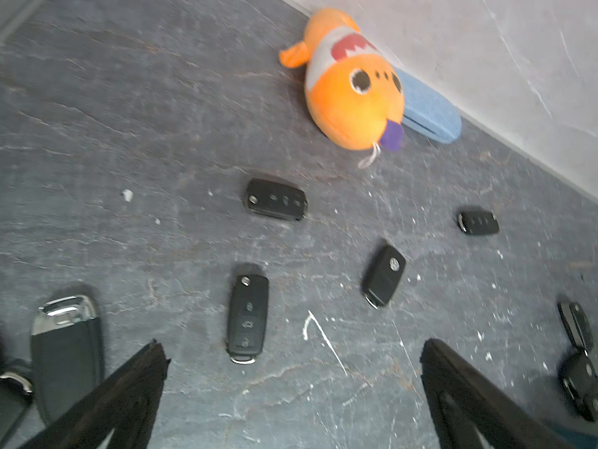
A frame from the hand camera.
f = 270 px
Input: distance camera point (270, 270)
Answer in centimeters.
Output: about 27.1 centimeters
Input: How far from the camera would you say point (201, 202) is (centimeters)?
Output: about 25.9 centimeters
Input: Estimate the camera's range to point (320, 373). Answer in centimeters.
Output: about 26.6 centimeters
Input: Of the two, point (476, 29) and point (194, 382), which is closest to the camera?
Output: point (194, 382)
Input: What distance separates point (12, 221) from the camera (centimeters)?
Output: about 20.2 centimeters
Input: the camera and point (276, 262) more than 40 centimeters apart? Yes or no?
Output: no
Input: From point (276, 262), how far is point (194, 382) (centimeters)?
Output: about 11.8 centimeters
